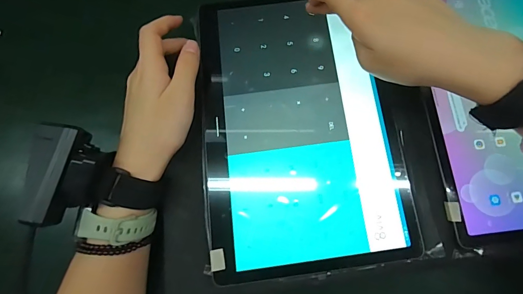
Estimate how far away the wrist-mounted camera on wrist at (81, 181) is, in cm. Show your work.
Edges: (22, 188), (162, 189)
True size ≈ 10.1 cm
Size in pixels = √((162 − 22)² + (189 − 188)²) = 140 px
Focal length ≈ 320 px
Distance from the camera = focal length × true size ÷ size in pixels = 320 × 10.1 ÷ 140 = 23.1 cm
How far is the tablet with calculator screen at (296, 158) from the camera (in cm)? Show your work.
Edges: (302, 0), (302, 275)
True size ≈ 24.4 cm
Size in pixels = 275 − 0 = 275 px
Distance from the camera = focal length × true size ÷ size in pixels = 320 × 24.4 ÷ 275 = 28.4 cm
